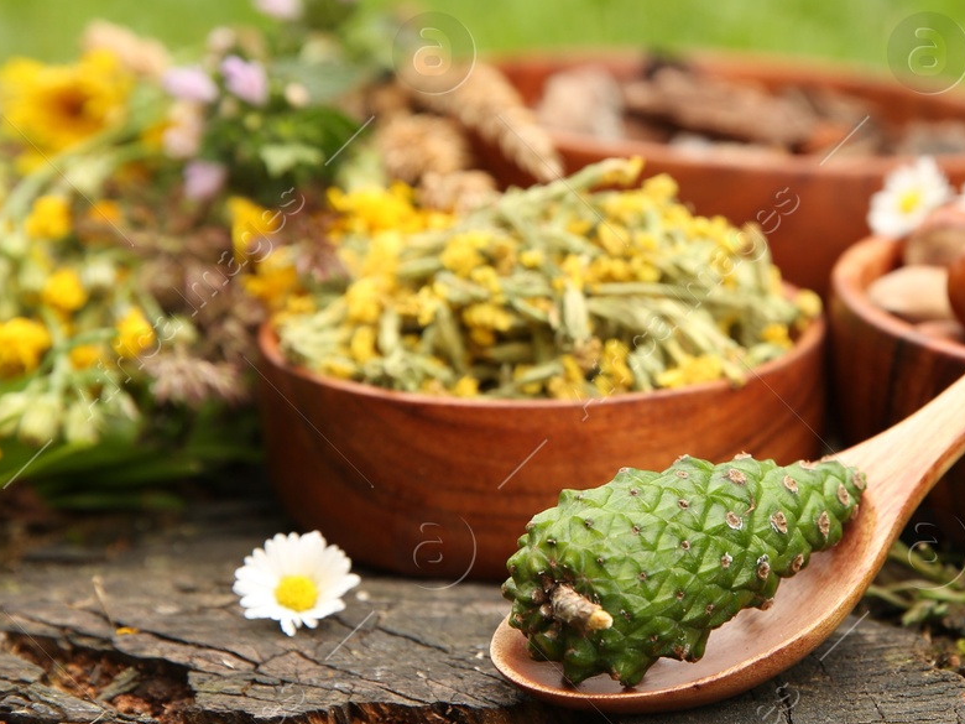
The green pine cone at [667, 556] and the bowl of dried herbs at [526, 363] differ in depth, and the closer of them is the green pine cone.
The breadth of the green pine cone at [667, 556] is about 1 in.
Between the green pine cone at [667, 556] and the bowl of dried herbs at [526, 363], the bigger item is the bowl of dried herbs.
